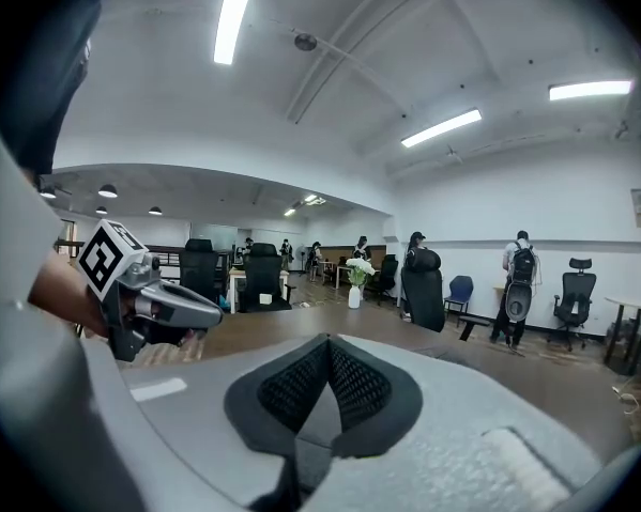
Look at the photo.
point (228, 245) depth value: 15.5 feet
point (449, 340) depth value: 1.5 feet
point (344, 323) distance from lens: 2.2 feet
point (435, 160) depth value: 8.0 feet
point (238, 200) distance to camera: 15.6 feet
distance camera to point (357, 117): 7.0 feet
